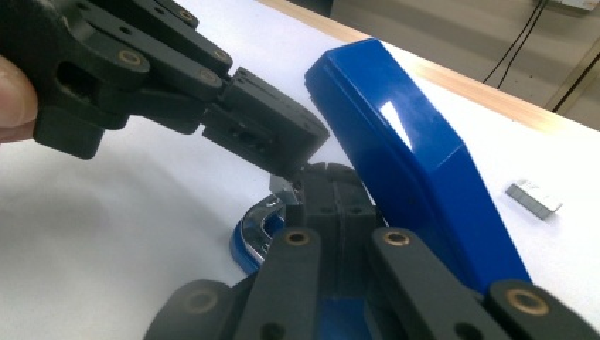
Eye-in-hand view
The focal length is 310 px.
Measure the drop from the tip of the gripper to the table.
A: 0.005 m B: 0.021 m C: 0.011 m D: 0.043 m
D
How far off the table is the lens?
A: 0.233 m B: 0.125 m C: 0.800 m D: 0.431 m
B
